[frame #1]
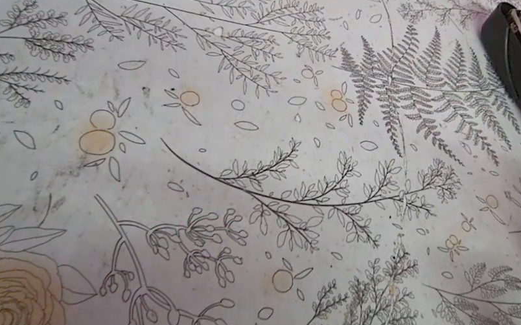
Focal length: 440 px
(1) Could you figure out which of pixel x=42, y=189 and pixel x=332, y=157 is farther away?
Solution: pixel x=332, y=157
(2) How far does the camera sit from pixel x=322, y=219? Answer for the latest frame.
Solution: 211 millimetres
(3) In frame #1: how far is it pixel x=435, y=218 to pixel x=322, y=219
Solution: 66 millimetres
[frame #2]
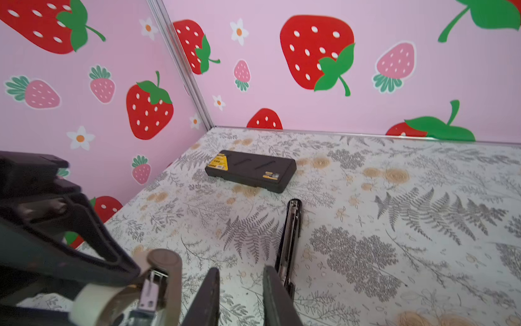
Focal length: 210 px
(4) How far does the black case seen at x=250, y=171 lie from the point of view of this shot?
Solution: 528 millimetres
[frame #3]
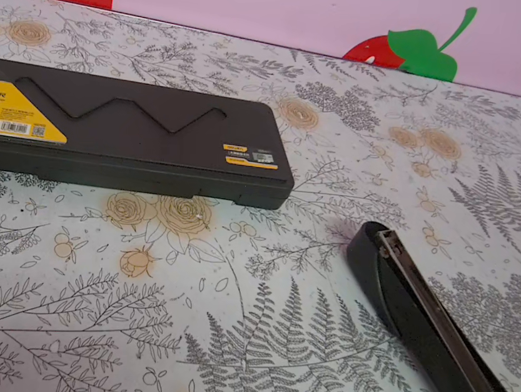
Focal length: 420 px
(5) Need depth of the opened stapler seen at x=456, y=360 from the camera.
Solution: 271 millimetres
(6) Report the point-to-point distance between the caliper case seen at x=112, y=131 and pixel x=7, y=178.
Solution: 77 millimetres
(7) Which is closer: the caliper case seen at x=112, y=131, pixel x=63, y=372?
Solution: pixel x=63, y=372
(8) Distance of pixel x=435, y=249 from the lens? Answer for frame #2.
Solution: 320 millimetres
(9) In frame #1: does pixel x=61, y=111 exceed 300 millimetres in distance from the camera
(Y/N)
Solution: N
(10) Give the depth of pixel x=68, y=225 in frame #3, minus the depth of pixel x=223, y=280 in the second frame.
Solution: -115 millimetres
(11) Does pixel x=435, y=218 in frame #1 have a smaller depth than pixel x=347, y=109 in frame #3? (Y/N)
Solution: Y
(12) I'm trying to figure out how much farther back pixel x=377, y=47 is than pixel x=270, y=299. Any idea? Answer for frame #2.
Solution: 386 millimetres
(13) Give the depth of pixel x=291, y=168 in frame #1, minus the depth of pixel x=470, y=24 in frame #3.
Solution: -354 millimetres
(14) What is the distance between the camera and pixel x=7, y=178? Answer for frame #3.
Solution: 245 millimetres
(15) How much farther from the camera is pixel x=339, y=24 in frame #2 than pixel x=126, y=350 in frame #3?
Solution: 252 millimetres
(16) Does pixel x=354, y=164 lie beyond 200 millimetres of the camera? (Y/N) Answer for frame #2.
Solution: Y
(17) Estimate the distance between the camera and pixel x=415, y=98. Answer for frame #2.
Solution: 478 millimetres
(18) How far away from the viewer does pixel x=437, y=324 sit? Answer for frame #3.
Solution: 281 millimetres
